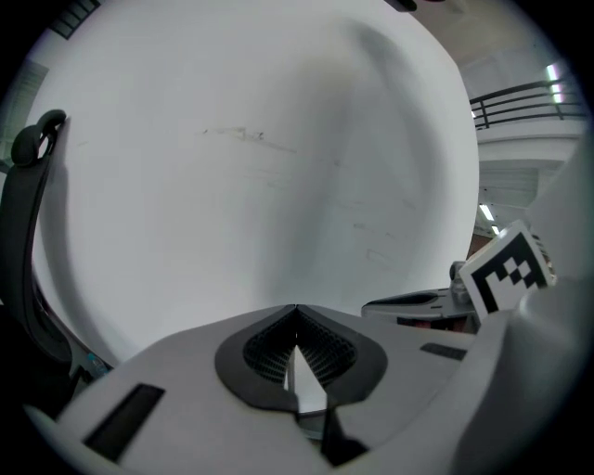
Query: Does the surface at (188, 260) fall at a range of less than 8.6 cm from the camera? Reply YES or NO.
Result: NO.
Query: Range to the surface at (307, 284)?
Result: 25.7 cm.
Query: In this picture, how far from the camera is the surface at (249, 260)?
Result: 22.9 cm.
Query: Guess how far the surface at (289, 167) is from the lens.
Result: 20.4 cm.
Query: Is the surface at (381, 124) nearer to the camera than the surface at (182, 163), or the other way round?
Result: The surface at (182, 163).
